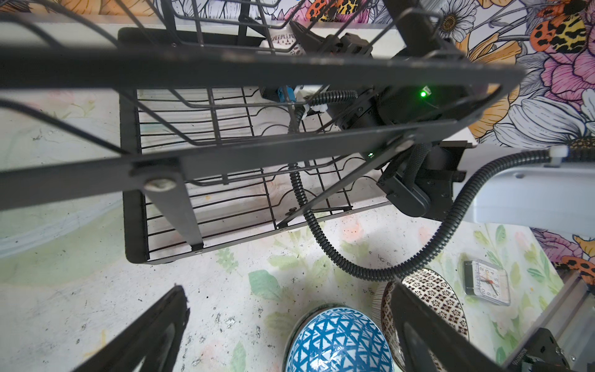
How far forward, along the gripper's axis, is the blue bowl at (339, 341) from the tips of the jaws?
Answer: 0.070m
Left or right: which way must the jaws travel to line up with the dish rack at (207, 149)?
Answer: left
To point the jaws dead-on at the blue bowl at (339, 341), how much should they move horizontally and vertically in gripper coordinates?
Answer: right by 0.057m / down by 0.168m
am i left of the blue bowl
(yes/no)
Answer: yes
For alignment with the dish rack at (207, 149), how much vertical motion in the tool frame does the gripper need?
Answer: up by 0.068m
